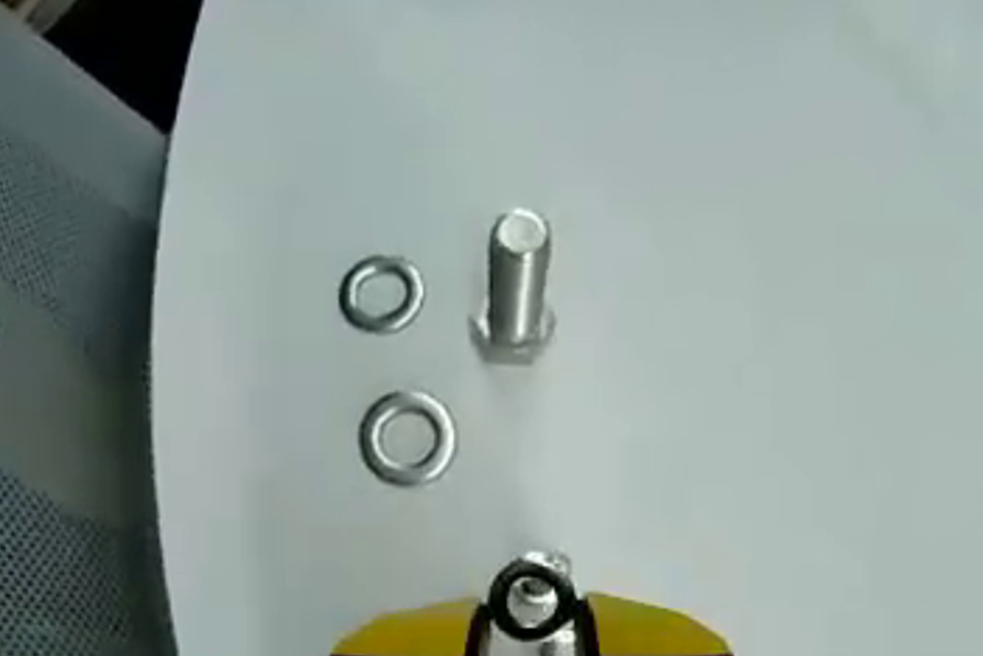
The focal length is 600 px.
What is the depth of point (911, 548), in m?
0.20
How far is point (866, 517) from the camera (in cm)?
20.9
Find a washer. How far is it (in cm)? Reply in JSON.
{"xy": [404, 402], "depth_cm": 22.6}
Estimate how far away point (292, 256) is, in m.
0.26
